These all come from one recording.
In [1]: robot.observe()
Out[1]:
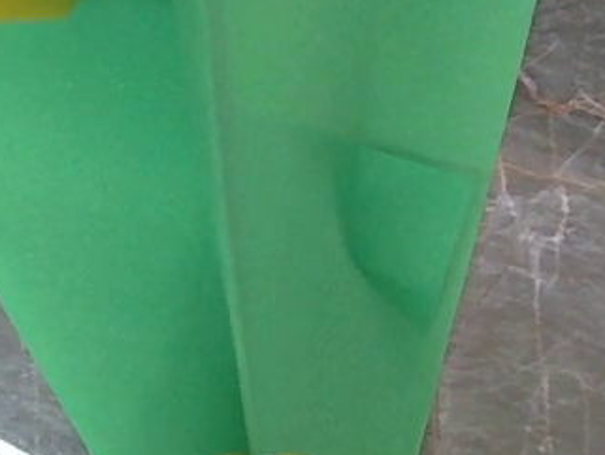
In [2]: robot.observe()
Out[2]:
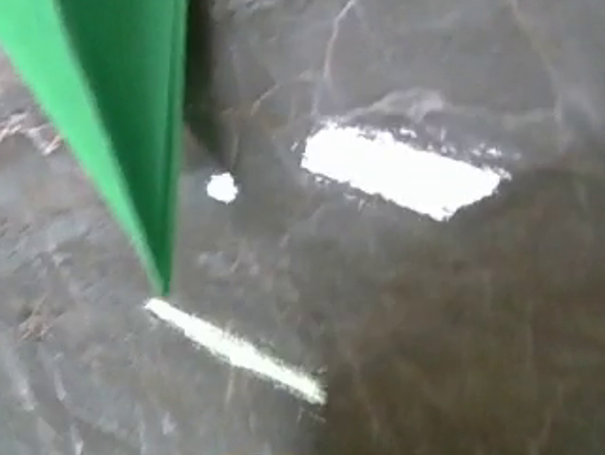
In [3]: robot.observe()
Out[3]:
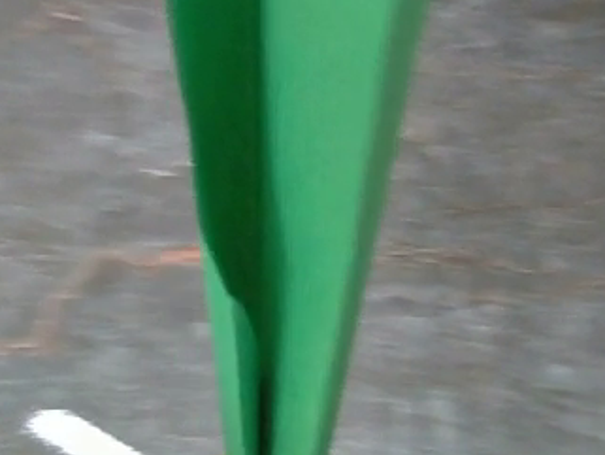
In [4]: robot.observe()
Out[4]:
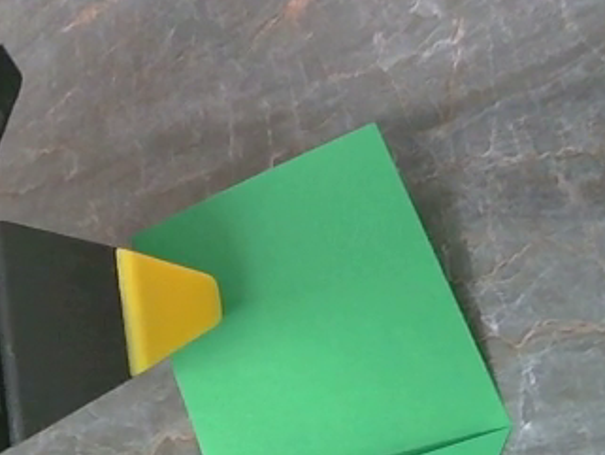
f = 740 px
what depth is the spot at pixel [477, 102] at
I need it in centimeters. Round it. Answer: 26 cm from the camera.
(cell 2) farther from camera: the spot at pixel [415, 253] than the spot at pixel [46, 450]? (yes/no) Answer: no
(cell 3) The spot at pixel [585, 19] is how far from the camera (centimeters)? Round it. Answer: 23 cm.
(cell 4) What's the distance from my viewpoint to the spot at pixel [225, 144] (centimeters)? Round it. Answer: 33 cm or so.
